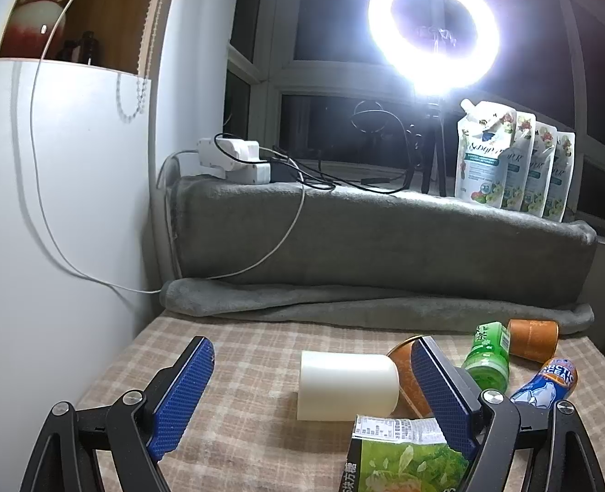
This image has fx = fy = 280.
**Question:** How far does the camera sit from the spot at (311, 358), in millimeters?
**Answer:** About 251 mm from the camera.

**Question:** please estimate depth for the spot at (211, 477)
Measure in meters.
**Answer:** Approximately 0.175 m.

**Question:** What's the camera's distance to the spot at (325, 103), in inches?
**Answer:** The spot at (325, 103) sits about 42.6 in away.

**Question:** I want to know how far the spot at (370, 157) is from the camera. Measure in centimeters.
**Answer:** Its depth is about 115.9 cm.

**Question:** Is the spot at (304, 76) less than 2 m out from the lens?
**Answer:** yes

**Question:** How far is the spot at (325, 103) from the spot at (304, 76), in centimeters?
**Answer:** It's about 14.7 cm.

